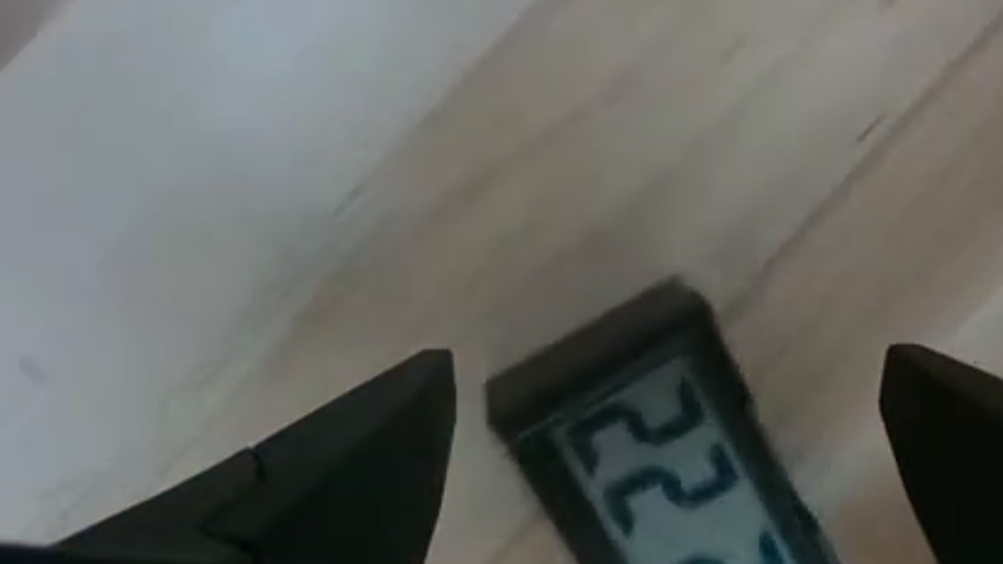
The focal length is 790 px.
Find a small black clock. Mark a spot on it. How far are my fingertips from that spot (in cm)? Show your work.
Where the fingertips would meet: pixel (681, 383), depth: about 11.0 cm
Small black clock: pixel (677, 506), depth: about 11.9 cm
Forward = object depth - fingertip depth = 11.9 - 11.0 = 0.9 cm
Right of the fingertips: about 0.0 cm
Down from the fingertips: about 2.0 cm
Straight-line distance = sqrt(forward^2 + right^2 + down^2) = sqrt(0.9^2 + 0.0^2 + 2.0^2) = 2.2 cm
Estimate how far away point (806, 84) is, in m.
0.126
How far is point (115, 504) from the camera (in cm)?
11.7
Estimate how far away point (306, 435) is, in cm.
7.6
